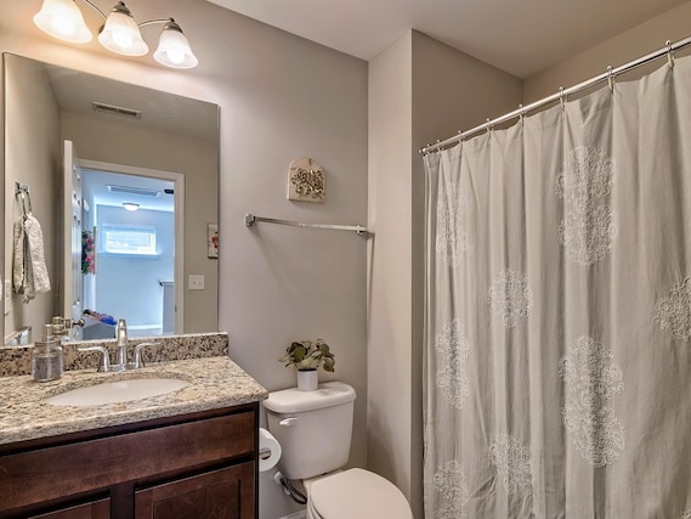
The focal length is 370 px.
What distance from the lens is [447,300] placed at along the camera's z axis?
63.6 inches

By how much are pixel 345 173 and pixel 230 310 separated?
92 centimetres

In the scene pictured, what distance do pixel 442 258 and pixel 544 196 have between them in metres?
0.51

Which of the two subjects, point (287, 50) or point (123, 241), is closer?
point (123, 241)

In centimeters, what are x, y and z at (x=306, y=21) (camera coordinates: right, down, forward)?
(-18, -111, 174)

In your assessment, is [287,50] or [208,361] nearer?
[208,361]

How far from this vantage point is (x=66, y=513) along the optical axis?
907 millimetres

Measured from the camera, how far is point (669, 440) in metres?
0.96

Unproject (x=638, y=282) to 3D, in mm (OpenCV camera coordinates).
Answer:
(807, 63, 1016)

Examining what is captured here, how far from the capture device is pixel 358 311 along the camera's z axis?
201 centimetres

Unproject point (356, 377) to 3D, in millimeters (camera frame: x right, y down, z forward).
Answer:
(59, 630, 1996)

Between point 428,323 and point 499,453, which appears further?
point 428,323

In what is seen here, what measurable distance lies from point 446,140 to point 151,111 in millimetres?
1264

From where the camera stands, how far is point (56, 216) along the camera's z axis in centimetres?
139

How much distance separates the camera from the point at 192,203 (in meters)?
1.62

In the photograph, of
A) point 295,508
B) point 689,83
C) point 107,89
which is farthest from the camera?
point 295,508

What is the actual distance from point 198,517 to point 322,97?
1.81 m

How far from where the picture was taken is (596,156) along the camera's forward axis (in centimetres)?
112

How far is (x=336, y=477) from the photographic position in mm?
1566

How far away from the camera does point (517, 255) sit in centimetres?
135

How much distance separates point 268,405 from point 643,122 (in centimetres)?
161

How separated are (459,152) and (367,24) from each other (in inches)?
30.4

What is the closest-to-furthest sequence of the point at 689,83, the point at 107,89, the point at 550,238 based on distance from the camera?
the point at 689,83 < the point at 550,238 < the point at 107,89
